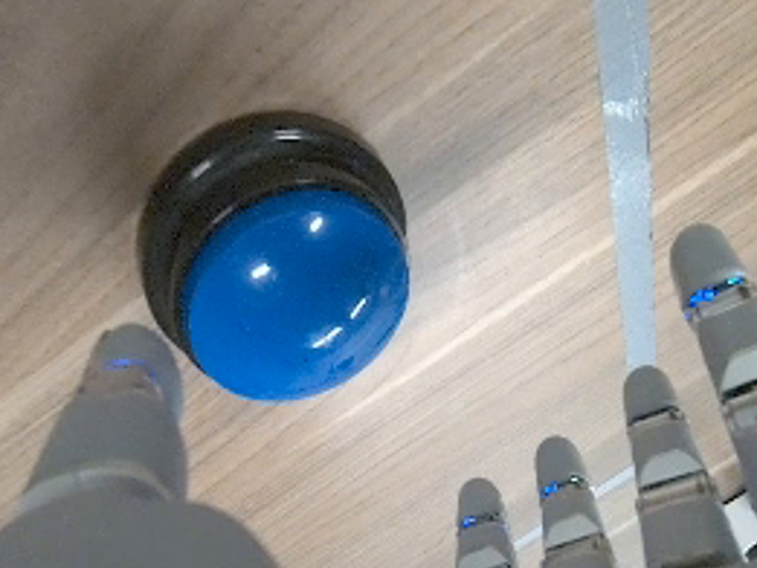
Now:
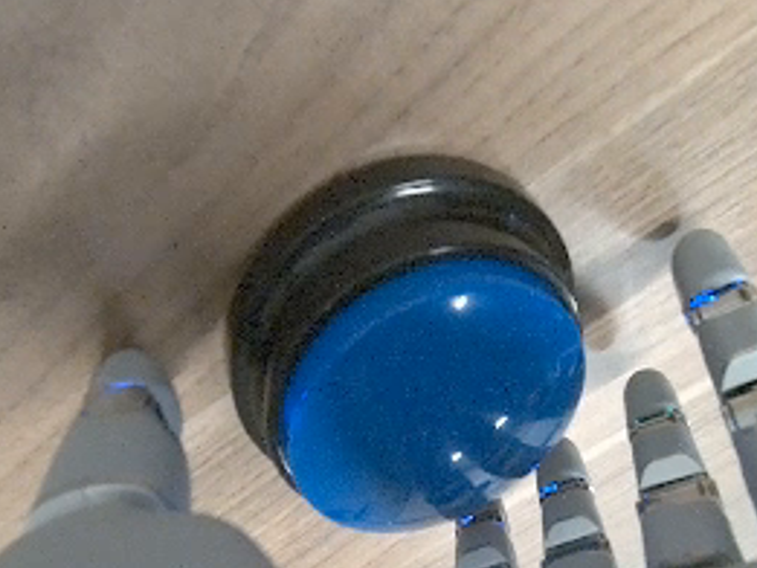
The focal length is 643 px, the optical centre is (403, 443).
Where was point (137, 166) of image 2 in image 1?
[65, 117]
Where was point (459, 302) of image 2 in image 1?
[317, 222]
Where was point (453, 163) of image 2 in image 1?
[304, 118]
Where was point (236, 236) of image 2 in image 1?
[142, 170]
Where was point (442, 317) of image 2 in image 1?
[304, 232]
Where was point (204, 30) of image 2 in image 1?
[112, 20]
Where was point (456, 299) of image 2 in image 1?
[314, 219]
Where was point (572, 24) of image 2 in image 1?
[384, 18]
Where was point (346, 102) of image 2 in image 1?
[220, 72]
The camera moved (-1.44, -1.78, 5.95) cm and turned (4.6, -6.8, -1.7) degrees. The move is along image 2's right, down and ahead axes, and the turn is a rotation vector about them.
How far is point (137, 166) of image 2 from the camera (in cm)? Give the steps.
Same point in image 1: (65, 117)
Lens distortion: small, but non-square pixels can throw off triangulation
Depth by eye ≈ 12.0 cm
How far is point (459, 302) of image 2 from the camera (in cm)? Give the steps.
Same point in image 1: (317, 222)
Lens distortion: small, but non-square pixels can throw off triangulation
Depth by eye ≈ 12.7 cm
